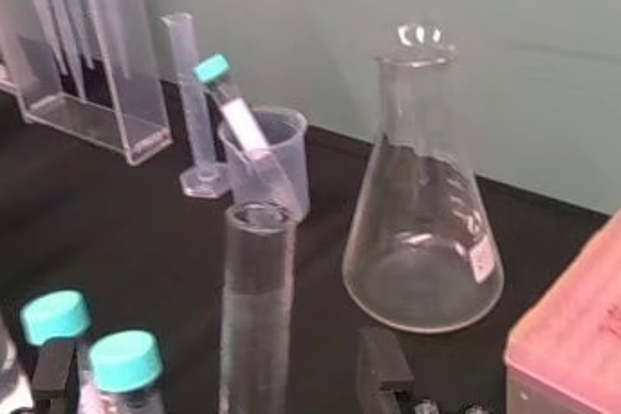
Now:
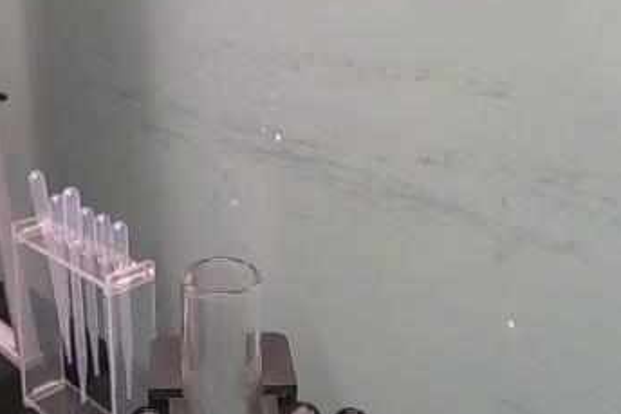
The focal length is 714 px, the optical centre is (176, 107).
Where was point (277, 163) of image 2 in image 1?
out of view
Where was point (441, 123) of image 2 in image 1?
out of view
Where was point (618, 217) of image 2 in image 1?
out of view
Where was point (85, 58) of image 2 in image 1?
out of view
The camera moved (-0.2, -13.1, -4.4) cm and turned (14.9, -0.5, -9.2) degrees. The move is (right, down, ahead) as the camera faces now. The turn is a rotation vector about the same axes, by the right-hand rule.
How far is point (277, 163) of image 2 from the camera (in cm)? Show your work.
Match in image 1: out of view, so can't triangulate
Depth by eye ≈ 95.1 cm
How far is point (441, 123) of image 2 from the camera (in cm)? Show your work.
Match in image 1: out of view, so can't triangulate
Depth by eye ≈ 75.1 cm
